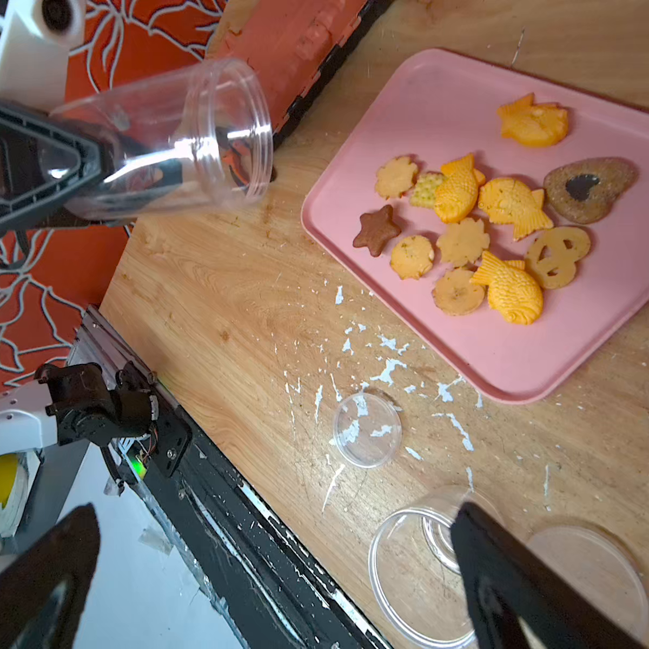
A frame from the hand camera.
1. Figure out the length of the tray.
A. 0.196 m B. 0.319 m C. 0.520 m
B.
